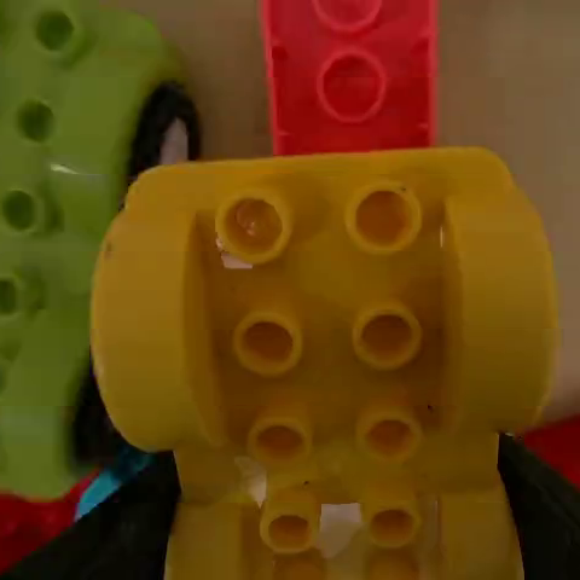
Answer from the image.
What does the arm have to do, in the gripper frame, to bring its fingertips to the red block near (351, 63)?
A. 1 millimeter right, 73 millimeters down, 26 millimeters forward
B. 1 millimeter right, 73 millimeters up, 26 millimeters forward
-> B.
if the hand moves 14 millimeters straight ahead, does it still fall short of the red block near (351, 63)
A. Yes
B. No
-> A.
